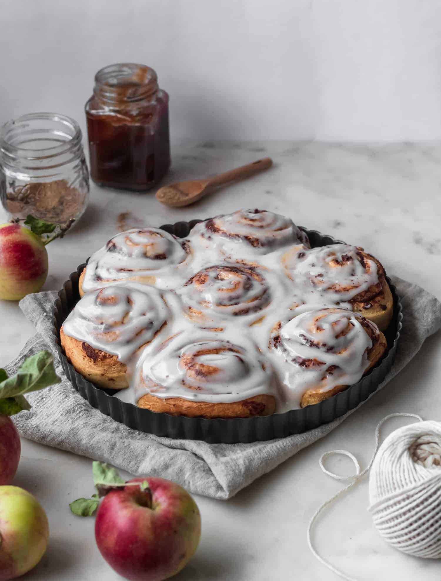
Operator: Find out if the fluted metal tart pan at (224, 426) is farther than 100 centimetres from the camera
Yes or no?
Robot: no
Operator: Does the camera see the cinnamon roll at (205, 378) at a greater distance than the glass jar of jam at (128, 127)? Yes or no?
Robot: no
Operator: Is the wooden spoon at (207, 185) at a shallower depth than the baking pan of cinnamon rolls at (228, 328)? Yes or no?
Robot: no
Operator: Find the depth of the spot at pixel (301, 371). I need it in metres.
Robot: approximately 0.815 metres
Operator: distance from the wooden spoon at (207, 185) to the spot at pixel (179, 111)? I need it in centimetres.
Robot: approximately 13.3 centimetres
